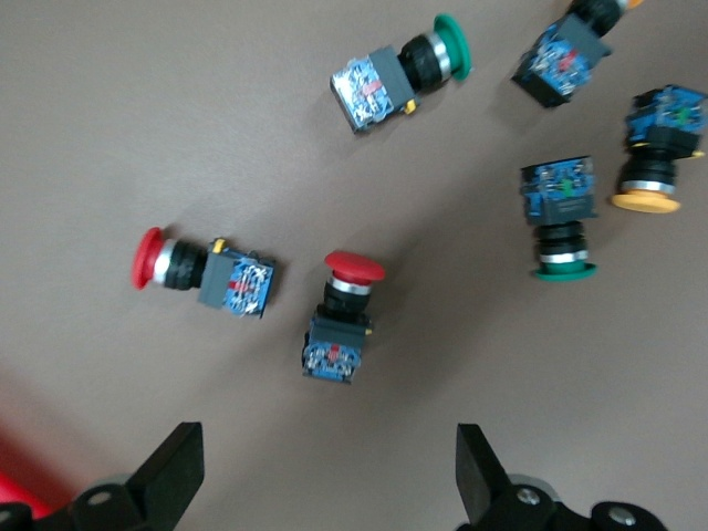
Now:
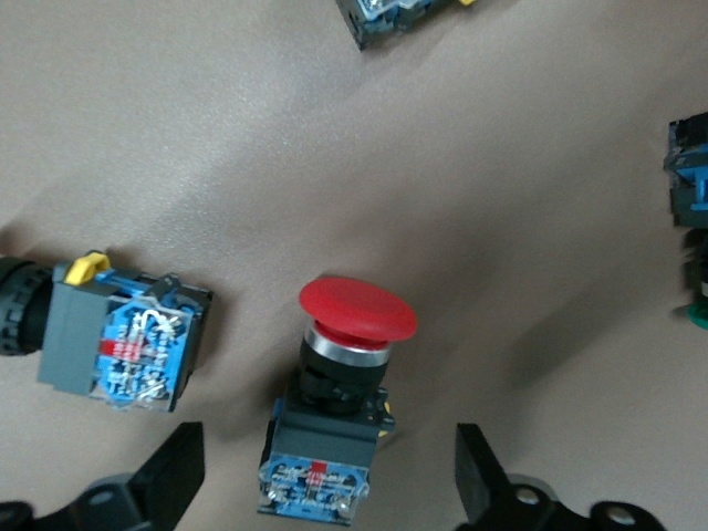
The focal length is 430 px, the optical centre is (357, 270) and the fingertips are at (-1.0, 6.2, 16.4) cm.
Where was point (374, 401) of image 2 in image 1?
[363, 318]
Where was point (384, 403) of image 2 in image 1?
[369, 320]
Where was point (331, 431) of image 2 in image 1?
[341, 328]
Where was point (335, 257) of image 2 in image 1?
[341, 242]
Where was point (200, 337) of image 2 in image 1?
[272, 283]
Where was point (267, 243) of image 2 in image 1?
[305, 234]
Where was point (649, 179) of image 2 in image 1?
[511, 199]
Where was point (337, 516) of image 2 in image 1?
[344, 377]
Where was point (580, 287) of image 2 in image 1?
[476, 258]
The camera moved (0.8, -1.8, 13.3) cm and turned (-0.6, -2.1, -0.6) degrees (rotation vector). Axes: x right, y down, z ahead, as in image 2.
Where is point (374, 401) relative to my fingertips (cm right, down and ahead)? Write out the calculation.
Match in image 1: (363, 318)
Lens distortion: small
Without the rotation = (363, 318) rotated by (0.6, 2.1, 0.6) degrees = (378, 314)
Parallax in y = 314 − 401 = -87 px
Pixels from centre = 314 − 270 = 44 px
Depth = (focal length × move down − pixels from centre × move ahead) ÷ parallax = (430 × (-1.8) − 44 × 13.3) ÷ (-87) = (-774 − 585.2) ÷ (-87) = -1359.2 ÷ (-87) = 15.6 cm
Right of the camera = (x − centre x) × depth ÷ focal length = (374 − 357) × 15.6 ÷ 430 = 0.6 cm
Down from the camera = (y − centre y) × depth ÷ focal length = (401 − 270) × 15.6 ÷ 430 = 4.8 cm
From the fingertips = (right, down, depth) − fingertips = (0.6, 4.8, 15.6) − (-1.0, 6.2, 16.4) = (1.6, -1.4, -0.8) cm
Would the fingertips close on that exact spot? maybe
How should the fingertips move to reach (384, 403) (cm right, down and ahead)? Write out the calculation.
Match in image 1: (369, 320)
Lens distortion: small
Without the rotation = (369, 320) rotated by (0.6, 2.1, 0.6) degrees = (384, 316)
Parallax in y = 316 − 403 = -87 px
Pixels from centre = 316 − 270 = 46 px
Depth = (focal length × move down − pixels from centre × move ahead) ÷ parallax = (430 × (-1.8) − 46 × 13.3) ÷ (-87) = (-774 − 611.8) ÷ (-87) = -1385.8 ÷ (-87) = 15.9 cm
Right of the camera = (x − centre x) × depth ÷ focal length = (384 − 357) × 15.9 ÷ 430 = 1.0 cm
Down from the camera = (y − centre y) × depth ÷ focal length = (403 − 270) × 15.9 ÷ 430 = 4.9 cm
From the fingertips = (right, down, depth) − fingertips = (1.0, 4.9, 15.9) − (-1.0, 6.2, 16.4) = (2.0, -1.3, -0.5) cm
Would the fingertips close on that exact spot? maybe
